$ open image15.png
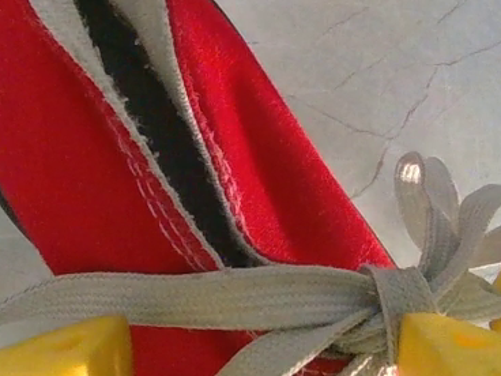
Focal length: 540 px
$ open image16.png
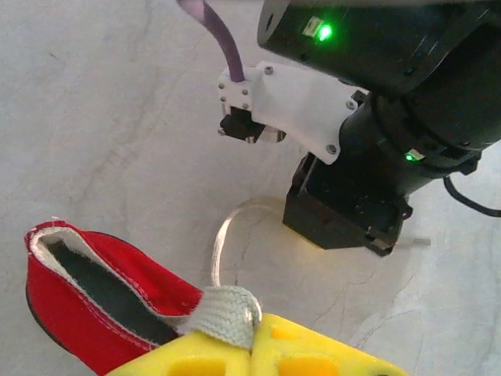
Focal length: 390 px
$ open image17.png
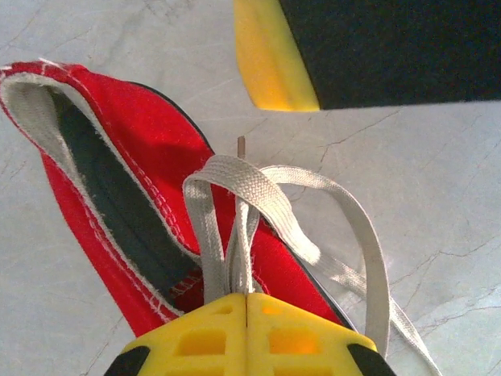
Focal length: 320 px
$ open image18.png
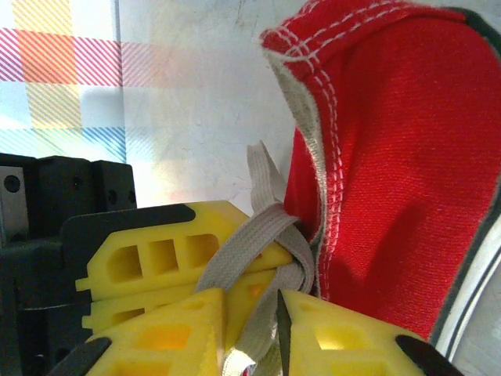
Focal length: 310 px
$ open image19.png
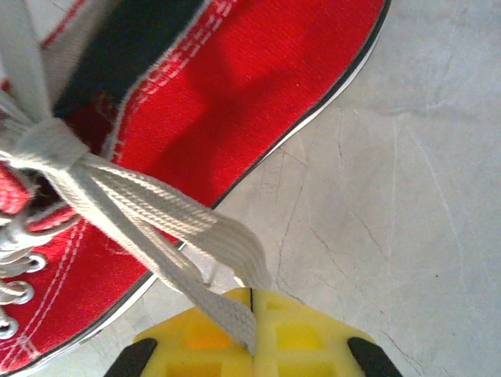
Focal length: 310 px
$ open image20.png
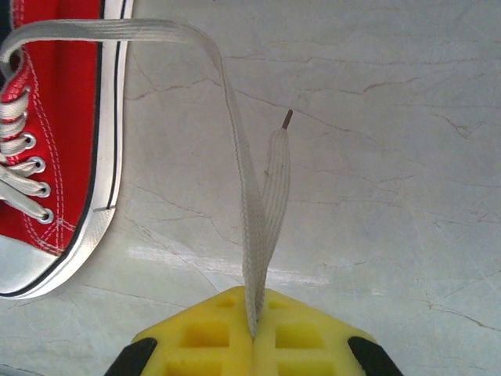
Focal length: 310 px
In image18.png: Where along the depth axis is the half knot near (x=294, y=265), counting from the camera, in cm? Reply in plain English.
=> The camera sees the half knot near (x=294, y=265) at a depth of 10.1 centimetres.
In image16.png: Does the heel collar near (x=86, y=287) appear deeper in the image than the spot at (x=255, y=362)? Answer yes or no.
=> Yes.
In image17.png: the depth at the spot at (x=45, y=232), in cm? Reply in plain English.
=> Seen from the camera, the spot at (x=45, y=232) lies at a depth of 15.3 centimetres.
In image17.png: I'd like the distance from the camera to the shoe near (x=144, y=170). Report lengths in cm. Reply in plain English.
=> From where the picture was taken, the shoe near (x=144, y=170) is about 10.8 centimetres away.
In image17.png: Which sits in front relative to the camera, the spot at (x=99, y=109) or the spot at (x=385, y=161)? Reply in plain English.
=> Depth-wise, of the spot at (x=99, y=109) and the spot at (x=385, y=161), the nearer is the spot at (x=99, y=109).
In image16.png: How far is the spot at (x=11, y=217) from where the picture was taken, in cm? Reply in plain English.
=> The camera depth at the spot at (x=11, y=217) is 25.0 centimetres.
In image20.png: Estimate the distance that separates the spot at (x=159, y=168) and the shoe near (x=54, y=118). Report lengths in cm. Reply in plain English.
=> The actual distance between the spot at (x=159, y=168) and the shoe near (x=54, y=118) is close to 6.6 centimetres.
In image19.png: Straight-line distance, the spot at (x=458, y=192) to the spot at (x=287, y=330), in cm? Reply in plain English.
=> The actual distance between the spot at (x=458, y=192) and the spot at (x=287, y=330) is close to 8.6 centimetres.
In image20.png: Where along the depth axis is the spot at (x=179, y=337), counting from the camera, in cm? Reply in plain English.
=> From where the picture was taken, the spot at (x=179, y=337) is about 6.5 centimetres away.
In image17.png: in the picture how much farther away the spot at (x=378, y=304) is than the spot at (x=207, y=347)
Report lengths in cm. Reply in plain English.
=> Relative to the spot at (x=207, y=347), the spot at (x=378, y=304) is further back by 8.1 centimetres.
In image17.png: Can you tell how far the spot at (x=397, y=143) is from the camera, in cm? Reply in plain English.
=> The camera sees the spot at (x=397, y=143) at a depth of 17.7 centimetres.
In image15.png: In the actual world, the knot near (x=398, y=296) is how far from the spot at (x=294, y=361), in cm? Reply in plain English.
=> The real-world distance between the knot near (x=398, y=296) and the spot at (x=294, y=361) is approximately 2.1 centimetres.
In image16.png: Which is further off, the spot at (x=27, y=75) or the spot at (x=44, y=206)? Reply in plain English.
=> Of the two, the spot at (x=27, y=75) and the spot at (x=44, y=206), the farther is the spot at (x=27, y=75).
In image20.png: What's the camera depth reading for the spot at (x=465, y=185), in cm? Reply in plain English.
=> The distance between the lens and the spot at (x=465, y=185) is 16.4 centimetres.
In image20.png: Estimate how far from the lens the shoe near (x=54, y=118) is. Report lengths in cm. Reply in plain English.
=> The shoe near (x=54, y=118) lies at roughly 17.8 centimetres from the camera.
